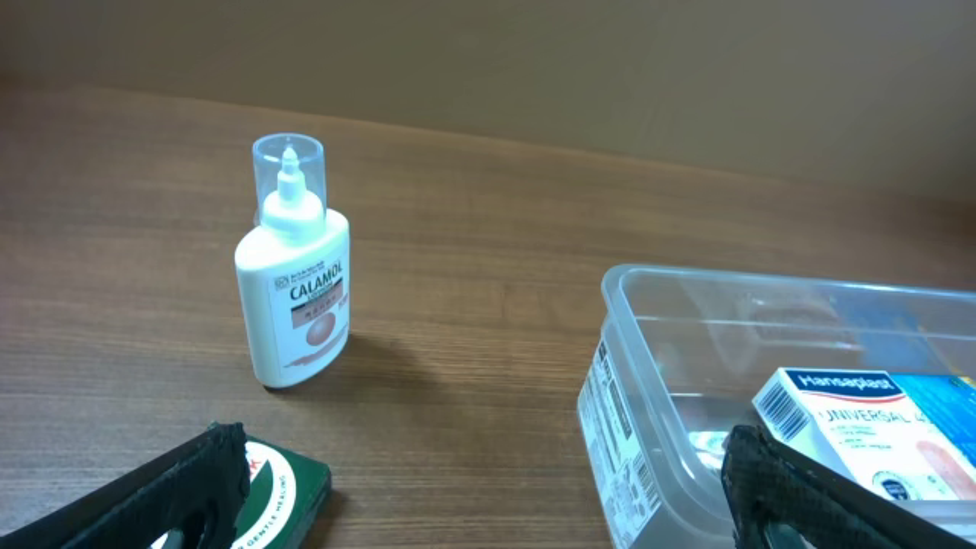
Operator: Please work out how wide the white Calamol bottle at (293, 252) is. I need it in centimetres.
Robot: approximately 5.7 centimetres
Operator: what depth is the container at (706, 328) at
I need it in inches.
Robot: approximately 11.4 inches
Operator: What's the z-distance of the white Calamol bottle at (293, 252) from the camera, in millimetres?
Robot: approximately 229 millimetres
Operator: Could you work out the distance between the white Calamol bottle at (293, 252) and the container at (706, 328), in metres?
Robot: approximately 0.230 metres
